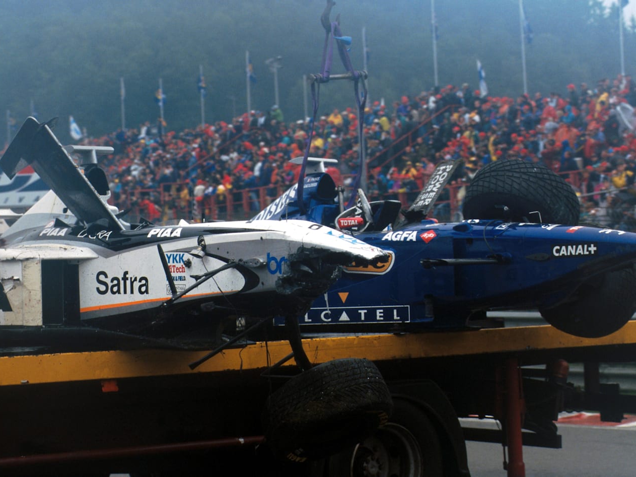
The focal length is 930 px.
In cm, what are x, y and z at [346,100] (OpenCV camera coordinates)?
(197, -946, 6411)

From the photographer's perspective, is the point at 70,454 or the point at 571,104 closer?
the point at 70,454

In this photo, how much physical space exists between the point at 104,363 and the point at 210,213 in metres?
17.9

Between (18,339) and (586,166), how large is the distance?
492 inches

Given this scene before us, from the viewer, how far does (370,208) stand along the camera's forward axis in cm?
662

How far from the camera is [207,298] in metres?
4.77

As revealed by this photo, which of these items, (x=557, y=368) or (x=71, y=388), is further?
(x=557, y=368)

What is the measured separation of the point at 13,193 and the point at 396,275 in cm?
2001

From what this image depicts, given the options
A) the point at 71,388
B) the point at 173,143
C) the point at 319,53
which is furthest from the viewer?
the point at 319,53

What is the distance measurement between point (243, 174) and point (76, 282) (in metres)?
20.3

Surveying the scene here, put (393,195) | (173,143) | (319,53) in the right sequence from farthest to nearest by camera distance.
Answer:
(319,53)
(173,143)
(393,195)

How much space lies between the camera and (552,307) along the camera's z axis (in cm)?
615

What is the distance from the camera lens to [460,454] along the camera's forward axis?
17.6 ft

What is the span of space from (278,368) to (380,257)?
83cm

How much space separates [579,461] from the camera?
741 centimetres

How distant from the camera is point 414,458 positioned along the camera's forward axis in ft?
17.2

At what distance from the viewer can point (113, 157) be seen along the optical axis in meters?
37.8

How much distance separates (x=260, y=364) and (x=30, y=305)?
1275 millimetres

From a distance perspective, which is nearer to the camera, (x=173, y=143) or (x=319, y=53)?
(x=173, y=143)

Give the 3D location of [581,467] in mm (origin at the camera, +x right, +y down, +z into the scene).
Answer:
(2035, 1767, 7196)

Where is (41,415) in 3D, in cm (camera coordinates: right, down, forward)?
(-129, 83, 436)

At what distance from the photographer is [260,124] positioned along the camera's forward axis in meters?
29.8

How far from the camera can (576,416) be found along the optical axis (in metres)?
9.16
